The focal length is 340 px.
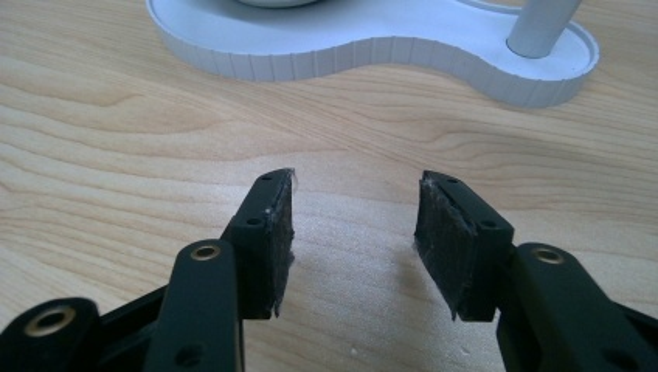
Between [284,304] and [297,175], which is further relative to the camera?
[297,175]

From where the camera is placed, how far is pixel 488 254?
72 mm

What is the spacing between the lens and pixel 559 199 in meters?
0.128

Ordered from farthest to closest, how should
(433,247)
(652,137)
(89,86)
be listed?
(89,86) → (652,137) → (433,247)

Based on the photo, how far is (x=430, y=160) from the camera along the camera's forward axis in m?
0.140

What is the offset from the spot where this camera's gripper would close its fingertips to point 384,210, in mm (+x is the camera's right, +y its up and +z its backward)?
(12, -3, -16)

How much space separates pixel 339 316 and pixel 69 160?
0.135 meters

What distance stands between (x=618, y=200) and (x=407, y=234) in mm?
82

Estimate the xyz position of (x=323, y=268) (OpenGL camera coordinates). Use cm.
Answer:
(-0.2, -2.9, -11.6)

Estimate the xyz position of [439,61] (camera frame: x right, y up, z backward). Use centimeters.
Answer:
(5.5, 6.2, -16.7)

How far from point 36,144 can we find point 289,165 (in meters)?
0.118

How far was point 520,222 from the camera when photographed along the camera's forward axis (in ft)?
0.404

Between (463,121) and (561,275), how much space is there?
0.102 m

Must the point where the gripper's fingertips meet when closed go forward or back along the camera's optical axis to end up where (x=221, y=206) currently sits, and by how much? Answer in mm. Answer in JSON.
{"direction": "forward", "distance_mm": 19}

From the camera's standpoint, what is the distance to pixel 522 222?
0.404ft

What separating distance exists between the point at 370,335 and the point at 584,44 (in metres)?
0.166

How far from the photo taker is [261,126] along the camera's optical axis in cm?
15.4

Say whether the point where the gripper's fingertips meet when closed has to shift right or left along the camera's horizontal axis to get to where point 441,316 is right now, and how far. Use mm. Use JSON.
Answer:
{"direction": "right", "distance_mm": 27}

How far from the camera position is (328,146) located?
5.76 inches

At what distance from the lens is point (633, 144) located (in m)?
0.141

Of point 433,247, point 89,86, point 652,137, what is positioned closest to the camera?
point 433,247

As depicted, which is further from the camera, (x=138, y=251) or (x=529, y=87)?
(x=529, y=87)

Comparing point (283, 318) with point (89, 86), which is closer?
point (283, 318)

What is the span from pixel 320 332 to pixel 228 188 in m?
0.066

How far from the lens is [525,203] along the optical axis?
0.127 metres

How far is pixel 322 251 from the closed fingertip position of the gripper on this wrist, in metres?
0.022

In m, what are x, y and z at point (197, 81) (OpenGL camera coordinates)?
(-0.067, 0.054, -0.173)
